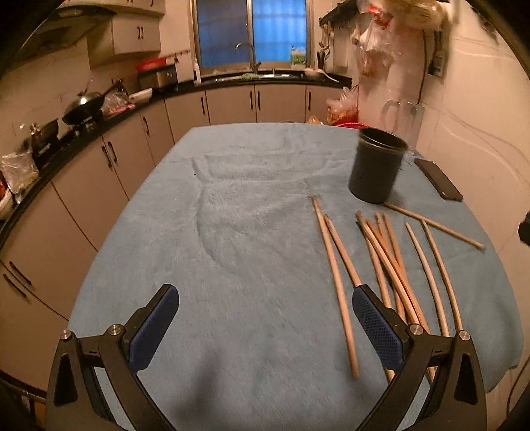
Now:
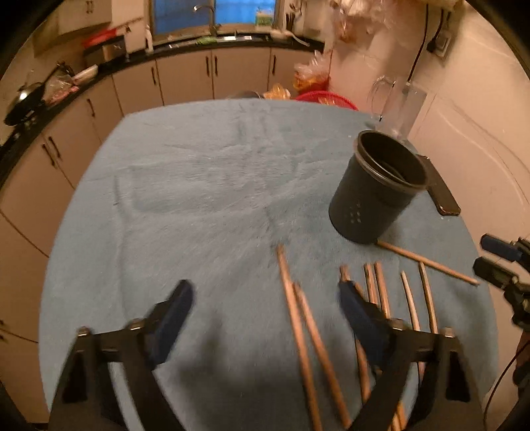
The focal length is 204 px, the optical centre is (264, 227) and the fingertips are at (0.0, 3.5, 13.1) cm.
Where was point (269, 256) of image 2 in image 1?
[307, 202]
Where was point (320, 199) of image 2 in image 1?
[342, 178]
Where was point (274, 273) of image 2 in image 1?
[311, 210]
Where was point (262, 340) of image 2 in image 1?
[302, 245]
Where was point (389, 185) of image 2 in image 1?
[384, 150]
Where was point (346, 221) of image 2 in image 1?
[359, 184]
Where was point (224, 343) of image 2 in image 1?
[275, 244]
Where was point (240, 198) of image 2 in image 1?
[287, 174]
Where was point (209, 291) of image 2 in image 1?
[266, 215]
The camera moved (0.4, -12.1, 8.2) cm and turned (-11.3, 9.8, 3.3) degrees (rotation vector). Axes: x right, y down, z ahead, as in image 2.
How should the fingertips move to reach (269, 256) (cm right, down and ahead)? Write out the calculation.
Same point in image 1: (307, 202)
Lens distortion: small
Without the rotation = (307, 202) rotated by (11.3, -9.8, -3.3) degrees = (270, 159)
Disparity in y = 159 − 256 = -97 px
Pixels from centre = 159 − 227 = -68 px
Depth = (focal length × move down − pixels from centre × move ahead) ÷ disparity = (204 × (-12.1) − (-68) × 8.2) ÷ (-97) = (-2468.4 − (-557.6)) ÷ (-97) = -1910.8 ÷ (-97) = 19.7 cm
Right of the camera = (x − centre x) × depth ÷ focal length = (269 − 264) × 19.7 ÷ 204 = 0.5 cm
Down from the camera = (y − centre y) × depth ÷ focal length = (256 − 227) × 19.7 ÷ 204 = 2.8 cm
From the fingertips = (right, down, depth) − fingertips = (0.5, 2.8, 19.7) − (0.0, 3.5, 13.1) = (0.5, -0.7, 6.6) cm
Between the fingers? no
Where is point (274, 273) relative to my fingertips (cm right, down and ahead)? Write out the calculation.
Same point in image 1: (311, 210)
Lens distortion: small
Without the rotation = (311, 210) rotated by (11.3, -9.8, -3.3) degrees = (274, 167)
Disparity in y = 167 − 273 = -106 px
Pixels from centre = 167 − 227 = -60 px
Depth = (focal length × move down − pixels from centre × move ahead) ÷ disparity = (204 × (-12.1) − (-60) × 8.2) ÷ (-106) = (-2468.4 − (-492)) ÷ (-106) = -1976.4 ÷ (-106) = 18.6 cm
Right of the camera = (x − centre x) × depth ÷ focal length = (274 − 264) × 18.6 ÷ 204 = 0.9 cm
Down from the camera = (y − centre y) × depth ÷ focal length = (273 − 227) × 18.6 ÷ 204 = 4.2 cm
From the fingertips = (right, down, depth) − fingertips = (0.9, 4.2, 18.6) − (0.0, 3.5, 13.1) = (0.9, 0.7, 5.5) cm
Between the fingers? no
